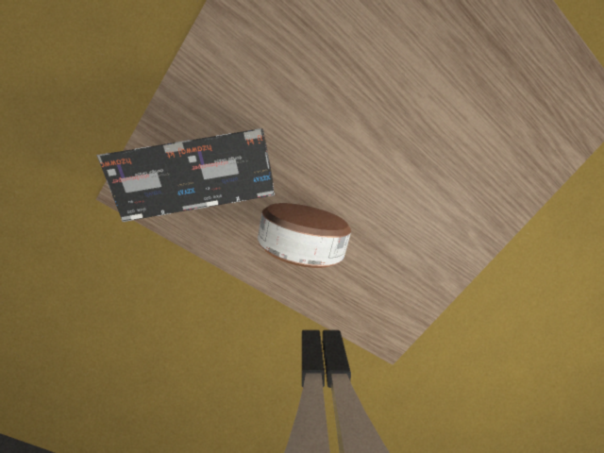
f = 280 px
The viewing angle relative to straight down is 20 degrees.
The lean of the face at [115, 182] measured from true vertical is 90 degrees.
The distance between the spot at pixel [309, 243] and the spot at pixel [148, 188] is 12.6 cm.
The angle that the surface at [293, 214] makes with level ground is 90 degrees.
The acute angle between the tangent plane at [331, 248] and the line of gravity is 63 degrees.
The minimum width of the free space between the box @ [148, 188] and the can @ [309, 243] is 1.9 cm.
